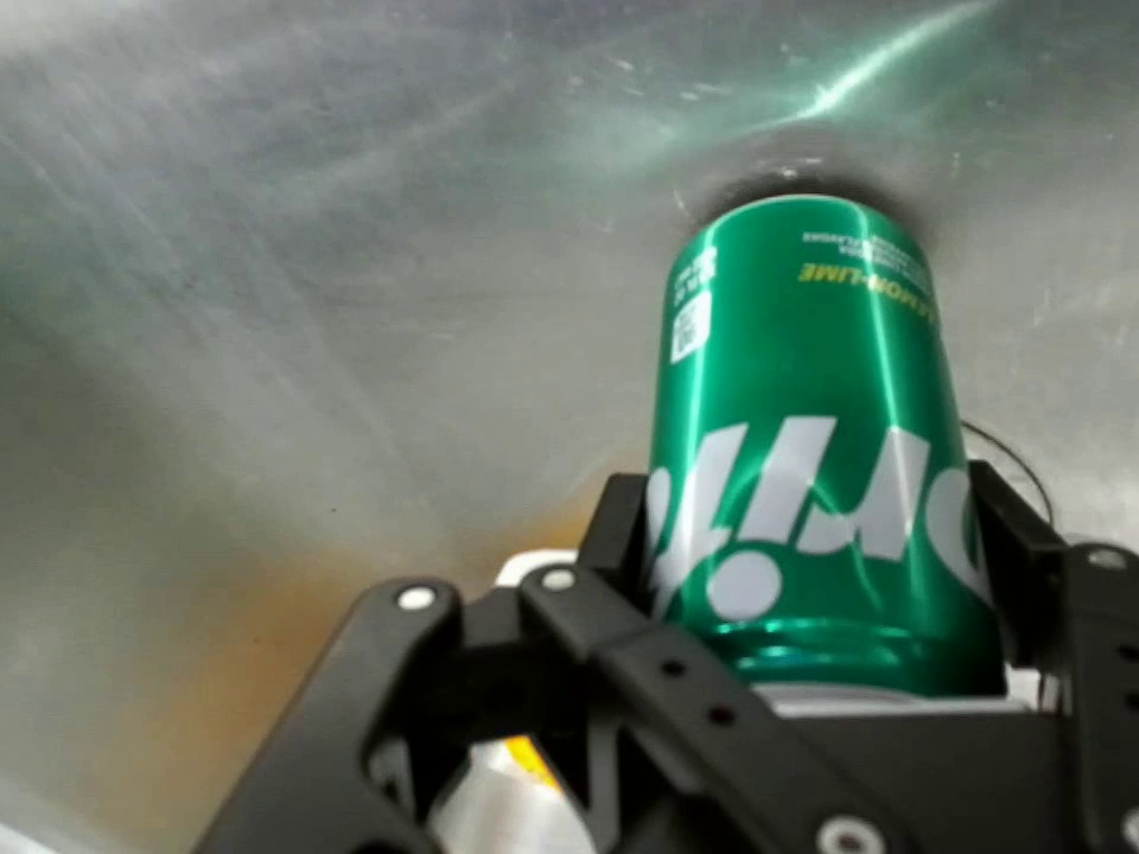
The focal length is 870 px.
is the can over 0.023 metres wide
Yes
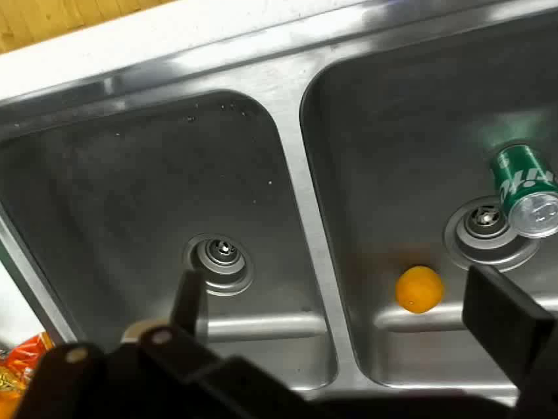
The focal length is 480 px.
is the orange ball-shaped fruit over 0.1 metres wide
No
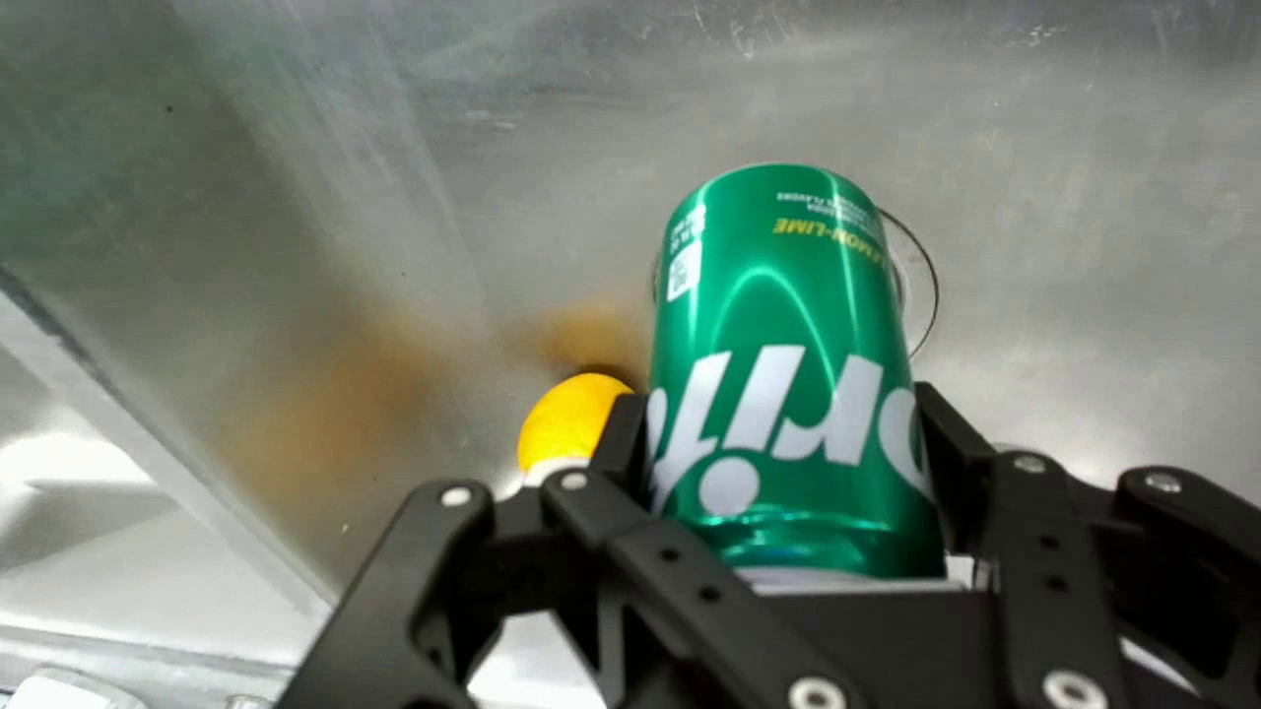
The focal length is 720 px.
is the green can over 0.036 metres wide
Yes
